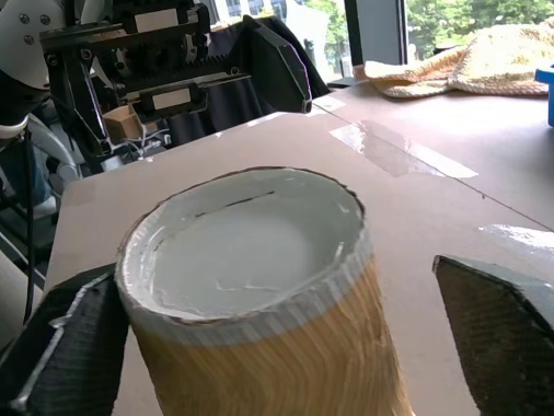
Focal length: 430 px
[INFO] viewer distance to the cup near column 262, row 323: 0.065 meters
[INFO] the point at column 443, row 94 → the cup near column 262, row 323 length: 0.561 meters
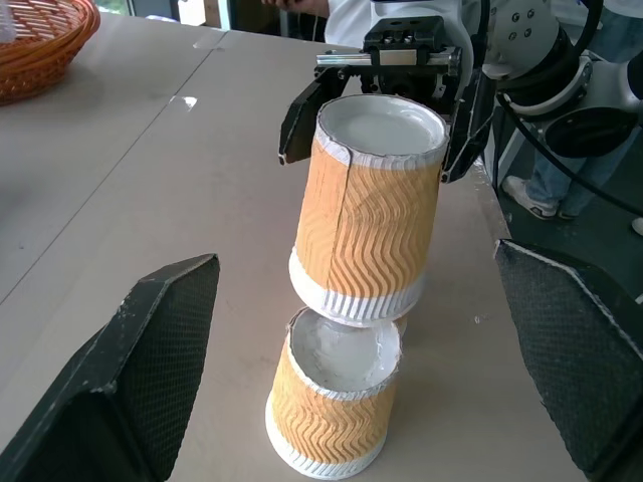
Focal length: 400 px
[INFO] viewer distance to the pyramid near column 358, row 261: 0.157 meters
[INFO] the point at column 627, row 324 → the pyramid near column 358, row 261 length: 0.101 meters
